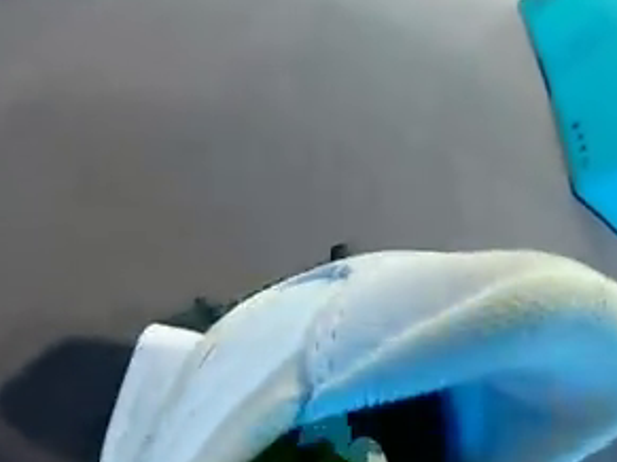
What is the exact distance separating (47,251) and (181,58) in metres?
0.102

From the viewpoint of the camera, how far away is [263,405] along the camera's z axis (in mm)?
60

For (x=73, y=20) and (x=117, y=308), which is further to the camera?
(x=73, y=20)

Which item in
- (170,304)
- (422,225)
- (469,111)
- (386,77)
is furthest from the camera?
(469,111)

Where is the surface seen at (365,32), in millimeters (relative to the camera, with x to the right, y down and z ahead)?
(34, -122, 254)

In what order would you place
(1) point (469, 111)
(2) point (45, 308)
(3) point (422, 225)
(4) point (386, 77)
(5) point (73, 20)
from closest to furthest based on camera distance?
1. (2) point (45, 308)
2. (5) point (73, 20)
3. (3) point (422, 225)
4. (4) point (386, 77)
5. (1) point (469, 111)

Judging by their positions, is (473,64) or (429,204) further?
(473,64)

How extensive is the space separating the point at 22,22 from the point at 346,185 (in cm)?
16.5

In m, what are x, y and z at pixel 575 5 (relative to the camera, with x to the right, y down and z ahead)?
(0.275, -0.247, 0.364)

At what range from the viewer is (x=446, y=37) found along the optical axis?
306mm

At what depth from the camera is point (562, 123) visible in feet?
1.143

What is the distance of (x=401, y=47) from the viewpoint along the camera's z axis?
10.48 inches

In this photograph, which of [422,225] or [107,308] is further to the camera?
[422,225]

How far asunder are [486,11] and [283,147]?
32.8 cm

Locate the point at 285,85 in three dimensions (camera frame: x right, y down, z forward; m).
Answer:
(-0.011, -0.069, 0.203)

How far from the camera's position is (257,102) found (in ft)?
0.624

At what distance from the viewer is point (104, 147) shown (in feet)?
0.489

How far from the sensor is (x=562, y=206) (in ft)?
0.986

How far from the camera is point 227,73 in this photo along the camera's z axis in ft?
0.621

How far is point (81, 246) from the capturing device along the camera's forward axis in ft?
0.434

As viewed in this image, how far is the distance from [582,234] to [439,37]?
0.185m

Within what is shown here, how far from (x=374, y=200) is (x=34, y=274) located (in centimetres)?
14.3

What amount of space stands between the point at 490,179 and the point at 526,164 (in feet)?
0.191
